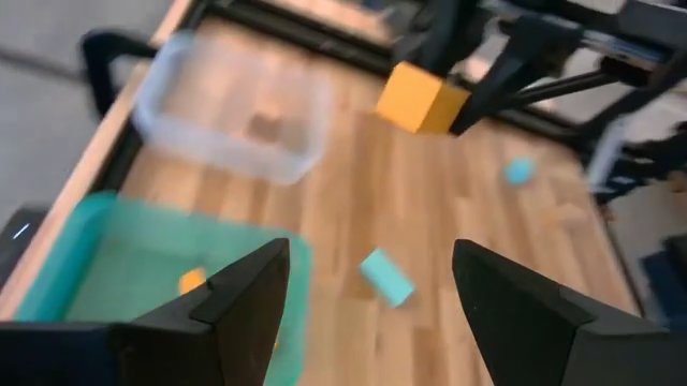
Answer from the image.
Input: How far ahead of the fingertips is the orange block at pixel (421, 102), measured along the gripper's pointing direction? A rough figure will do. Say it as you would aloud.
Output: twelve centimetres
Input: Tell me the sideways distance I'd have to cover to line up with the orange block at pixel (421, 102). A rough figure will do. Say it as you would aloud.
Output: right by three centimetres
Input: How far across, left or right, is the teal block at pixel (382, 272) from the jaws? A rough figure will do. Say it as you would aloud.
Output: right by three centimetres
